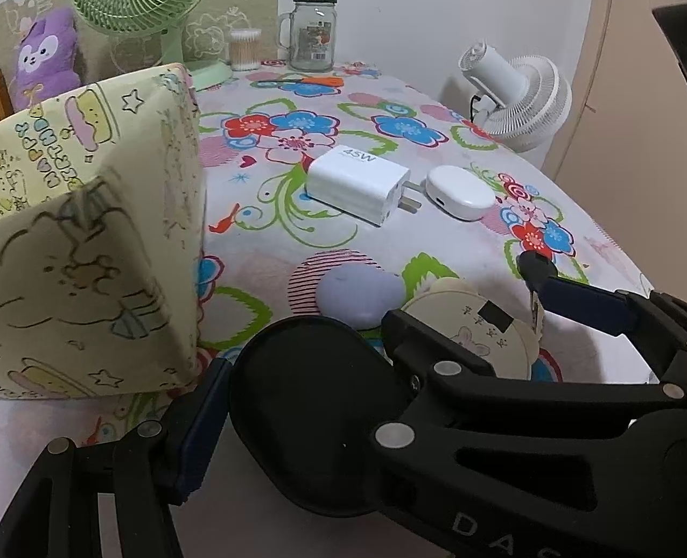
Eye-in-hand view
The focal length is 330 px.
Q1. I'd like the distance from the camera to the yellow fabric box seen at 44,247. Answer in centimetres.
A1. 5 centimeters.

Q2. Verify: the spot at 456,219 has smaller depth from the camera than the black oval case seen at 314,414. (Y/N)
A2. N.

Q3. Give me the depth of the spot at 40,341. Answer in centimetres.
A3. 7 centimeters.

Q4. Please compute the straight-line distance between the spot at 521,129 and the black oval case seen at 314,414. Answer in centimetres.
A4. 74 centimeters.

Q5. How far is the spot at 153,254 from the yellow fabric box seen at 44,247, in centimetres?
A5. 3 centimeters.

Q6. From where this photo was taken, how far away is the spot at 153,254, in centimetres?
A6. 8 centimeters.

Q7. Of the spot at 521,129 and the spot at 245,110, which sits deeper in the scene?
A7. The spot at 521,129.

